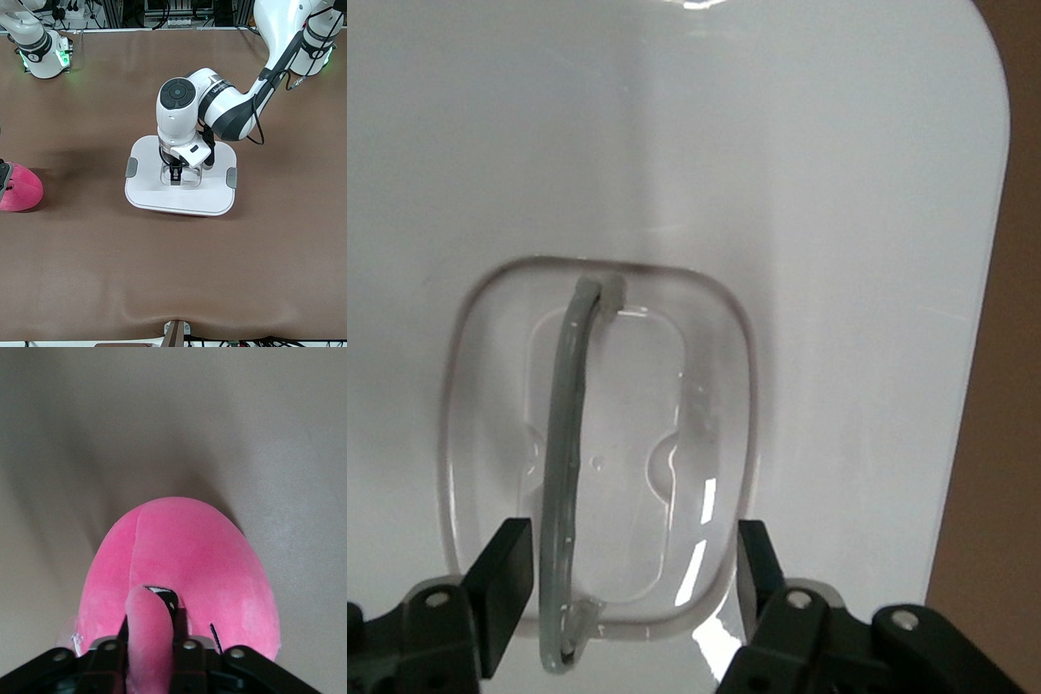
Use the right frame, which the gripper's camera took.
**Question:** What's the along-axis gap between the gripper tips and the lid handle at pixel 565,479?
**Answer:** About 0.006 meters, forward only.

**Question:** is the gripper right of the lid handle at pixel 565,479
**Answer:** yes

